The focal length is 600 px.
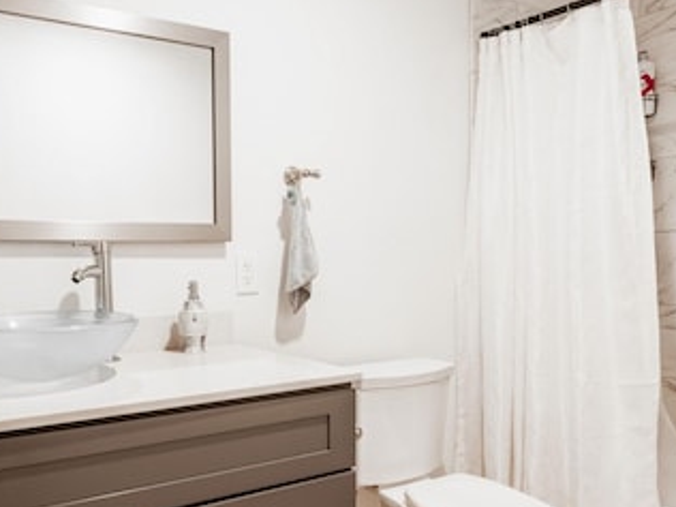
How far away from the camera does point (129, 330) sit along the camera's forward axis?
1237 mm

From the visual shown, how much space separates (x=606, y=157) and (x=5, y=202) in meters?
1.81

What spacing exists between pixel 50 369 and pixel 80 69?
32.0 inches

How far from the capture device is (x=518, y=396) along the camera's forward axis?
229cm

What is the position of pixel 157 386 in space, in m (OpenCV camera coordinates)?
(-0.37, 0.27, 1.15)

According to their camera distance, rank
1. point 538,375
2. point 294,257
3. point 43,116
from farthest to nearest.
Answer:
point 538,375, point 294,257, point 43,116

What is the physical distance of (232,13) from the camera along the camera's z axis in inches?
71.1

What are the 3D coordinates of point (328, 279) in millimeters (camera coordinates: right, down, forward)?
(-49, 88, 2044)

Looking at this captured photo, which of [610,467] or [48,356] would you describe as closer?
[48,356]

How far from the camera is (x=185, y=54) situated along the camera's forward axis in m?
1.69

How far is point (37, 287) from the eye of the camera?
140cm

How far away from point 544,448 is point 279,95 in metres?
1.49

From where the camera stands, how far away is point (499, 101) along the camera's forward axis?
2419 millimetres

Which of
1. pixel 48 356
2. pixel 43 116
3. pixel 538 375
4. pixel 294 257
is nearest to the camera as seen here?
pixel 48 356

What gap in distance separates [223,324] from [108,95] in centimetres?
72

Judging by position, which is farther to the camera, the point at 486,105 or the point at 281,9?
the point at 486,105

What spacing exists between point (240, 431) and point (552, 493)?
145 cm

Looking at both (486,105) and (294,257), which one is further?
(486,105)

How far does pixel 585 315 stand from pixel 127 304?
1485 millimetres

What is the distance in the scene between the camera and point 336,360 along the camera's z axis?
80.7 inches

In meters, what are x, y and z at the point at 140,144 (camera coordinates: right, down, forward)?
(-0.55, -0.30, 1.60)

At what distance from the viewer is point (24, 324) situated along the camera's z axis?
1.30 metres

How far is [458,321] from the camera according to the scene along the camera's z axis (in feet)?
8.05
